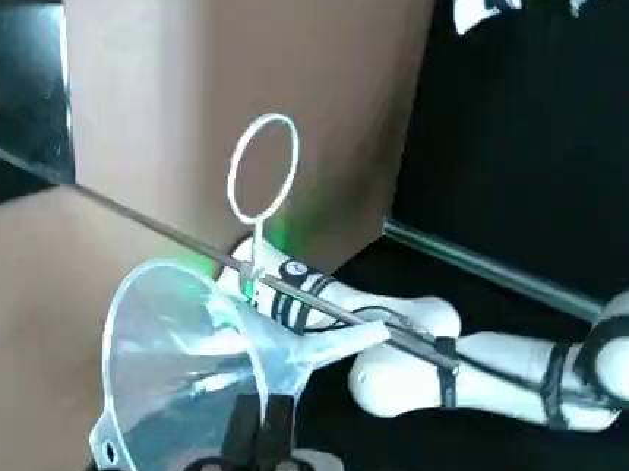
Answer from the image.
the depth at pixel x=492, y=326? 1300 mm.
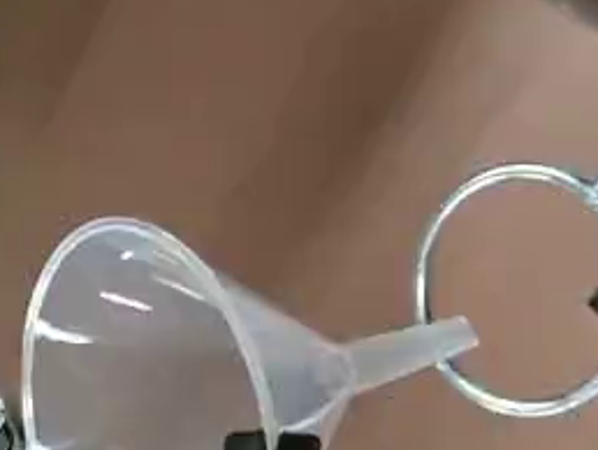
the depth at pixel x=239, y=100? 811 mm.
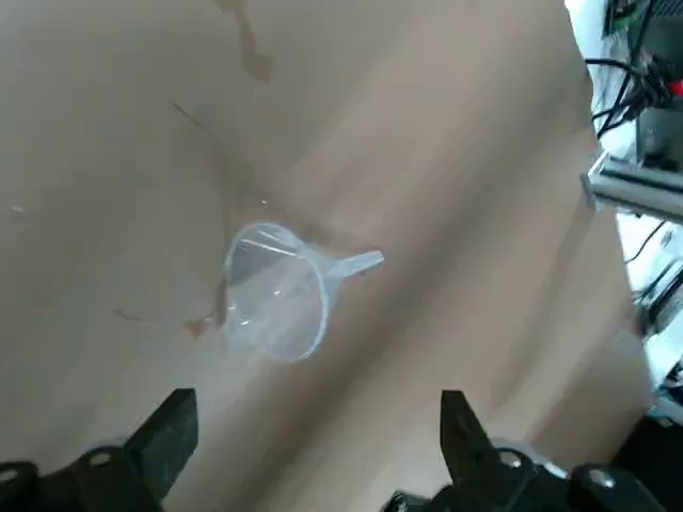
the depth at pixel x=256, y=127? 253 mm.
